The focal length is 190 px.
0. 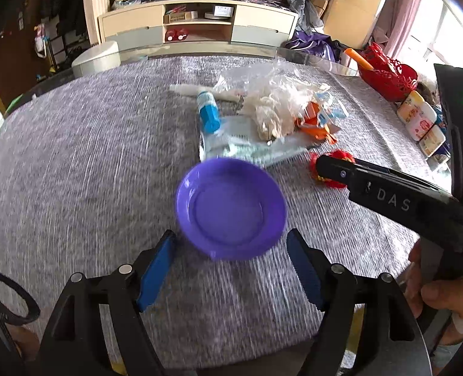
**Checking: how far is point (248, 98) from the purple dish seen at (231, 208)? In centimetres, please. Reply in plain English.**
Going straight from point (248, 98) to the purple dish seen at (231, 208) covers 11.6 cm.

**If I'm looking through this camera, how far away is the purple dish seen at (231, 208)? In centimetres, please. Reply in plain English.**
The distance from the camera to the purple dish seen at (231, 208) is 13.3 cm.

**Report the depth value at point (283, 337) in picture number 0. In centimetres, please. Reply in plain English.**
Looking through the camera, point (283, 337) in picture number 0 is about 9.3 cm away.

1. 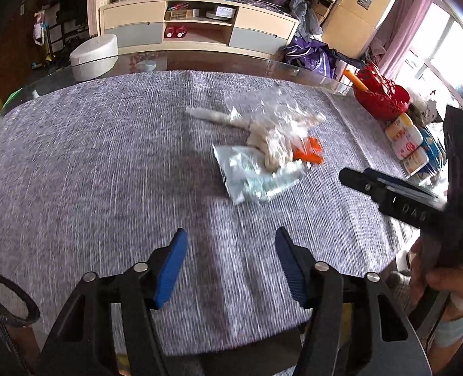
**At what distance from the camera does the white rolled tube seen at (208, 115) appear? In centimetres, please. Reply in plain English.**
From the lens, the white rolled tube seen at (208, 115) is about 22.5 cm away.

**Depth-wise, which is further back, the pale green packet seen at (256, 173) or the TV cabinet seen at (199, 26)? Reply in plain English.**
Out of the pale green packet seen at (256, 173) and the TV cabinet seen at (199, 26), the one further from the camera is the TV cabinet.

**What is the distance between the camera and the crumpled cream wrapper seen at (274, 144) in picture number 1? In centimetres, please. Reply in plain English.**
The estimated depth of the crumpled cream wrapper seen at (274, 144) in picture number 1 from the camera is 20.4 cm.

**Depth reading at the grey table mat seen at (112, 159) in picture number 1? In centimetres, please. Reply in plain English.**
The camera sees the grey table mat seen at (112, 159) in picture number 1 at a depth of 17.6 cm.

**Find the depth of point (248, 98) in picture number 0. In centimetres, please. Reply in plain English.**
The distance between the lens and point (248, 98) in picture number 0 is 17.6 cm.

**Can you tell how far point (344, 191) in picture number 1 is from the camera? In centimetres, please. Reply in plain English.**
From where the picture was taken, point (344, 191) in picture number 1 is about 23.3 cm away.

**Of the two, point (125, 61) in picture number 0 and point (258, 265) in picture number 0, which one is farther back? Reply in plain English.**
When point (125, 61) in picture number 0 and point (258, 265) in picture number 0 are compared by camera distance, the farther is point (125, 61) in picture number 0.

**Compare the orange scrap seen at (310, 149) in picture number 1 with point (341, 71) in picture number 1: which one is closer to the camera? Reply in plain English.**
Of the orange scrap seen at (310, 149) in picture number 1 and point (341, 71) in picture number 1, the one in front from the camera's view is the orange scrap seen at (310, 149) in picture number 1.

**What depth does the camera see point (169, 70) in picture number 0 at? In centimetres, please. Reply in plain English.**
Point (169, 70) in picture number 0 lies at roughly 22.8 cm from the camera.

